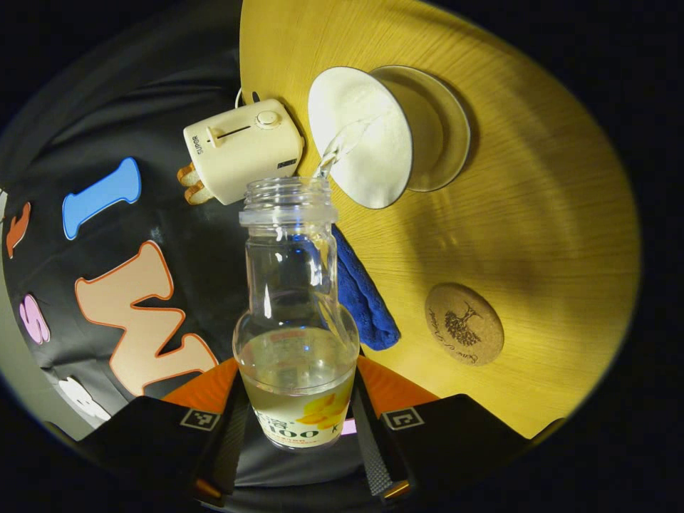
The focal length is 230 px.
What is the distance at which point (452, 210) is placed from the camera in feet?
0.502

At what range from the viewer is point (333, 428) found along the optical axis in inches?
3.78

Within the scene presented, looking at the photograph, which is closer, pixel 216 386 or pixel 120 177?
pixel 216 386

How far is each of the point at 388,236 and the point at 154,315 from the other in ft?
1.680

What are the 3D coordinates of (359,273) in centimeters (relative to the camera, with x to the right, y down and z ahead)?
(2.6, 2.9, 33.7)

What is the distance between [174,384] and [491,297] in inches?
25.36

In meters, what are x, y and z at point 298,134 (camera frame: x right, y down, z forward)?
(-0.052, -0.196, 0.274)

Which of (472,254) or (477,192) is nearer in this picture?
(477,192)

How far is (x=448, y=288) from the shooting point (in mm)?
190

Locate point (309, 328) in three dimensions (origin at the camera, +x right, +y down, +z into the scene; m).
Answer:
(-0.012, 0.032, 0.086)

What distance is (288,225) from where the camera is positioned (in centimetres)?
7.8

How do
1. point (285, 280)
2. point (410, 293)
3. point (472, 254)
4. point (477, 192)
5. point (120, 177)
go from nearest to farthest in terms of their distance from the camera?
point (285, 280) → point (477, 192) → point (472, 254) → point (410, 293) → point (120, 177)

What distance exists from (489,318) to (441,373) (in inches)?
7.08

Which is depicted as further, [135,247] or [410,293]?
[135,247]

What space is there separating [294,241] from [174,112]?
2.199 feet

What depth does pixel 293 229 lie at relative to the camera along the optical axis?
0.079 m

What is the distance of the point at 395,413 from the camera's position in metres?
0.068

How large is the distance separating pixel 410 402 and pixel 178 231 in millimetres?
528

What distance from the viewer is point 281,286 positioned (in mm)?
82

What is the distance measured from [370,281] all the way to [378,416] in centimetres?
26.4

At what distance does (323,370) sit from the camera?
8.4 centimetres

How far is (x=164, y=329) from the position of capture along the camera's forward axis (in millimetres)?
375

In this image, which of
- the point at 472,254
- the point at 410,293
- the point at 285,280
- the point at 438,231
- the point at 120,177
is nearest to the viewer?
the point at 285,280
